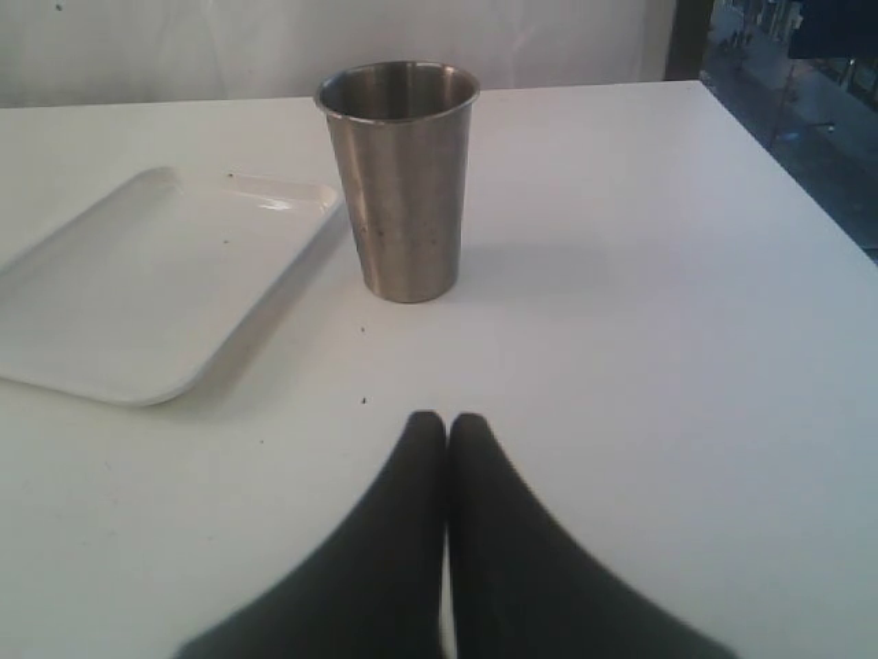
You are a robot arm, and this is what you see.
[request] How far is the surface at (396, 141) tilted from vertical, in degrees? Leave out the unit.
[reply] 11
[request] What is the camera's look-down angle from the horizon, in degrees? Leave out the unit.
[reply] 38
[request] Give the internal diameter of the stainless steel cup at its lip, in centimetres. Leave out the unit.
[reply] 8
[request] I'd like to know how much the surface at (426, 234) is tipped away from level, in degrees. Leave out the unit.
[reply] 80
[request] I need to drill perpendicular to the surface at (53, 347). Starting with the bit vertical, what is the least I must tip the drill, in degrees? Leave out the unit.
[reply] 1
